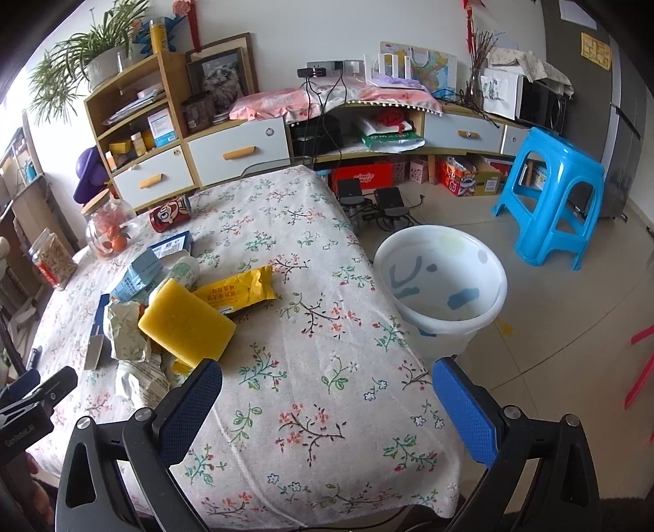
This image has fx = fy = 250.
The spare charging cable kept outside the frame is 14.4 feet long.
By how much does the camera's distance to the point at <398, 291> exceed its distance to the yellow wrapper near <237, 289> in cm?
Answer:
16.4 cm.
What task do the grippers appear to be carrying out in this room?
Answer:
They seem to be clearing wrappers and other clutter off the table, with a bin close by.
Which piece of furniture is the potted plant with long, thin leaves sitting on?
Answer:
On top of the wooden shelf unit
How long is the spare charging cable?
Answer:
14.4 feet
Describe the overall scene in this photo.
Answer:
Two dark grippers with blue pads reach in over a table covered with a floral cloth, where a yellow sponge-like block, wrappers, boxes and jars are gathered. A white bin and a blue plastic stool stand on the tiled floor beyond. Along the back wall are a wooden shelf with a plant, low drawers and a grey fridge.
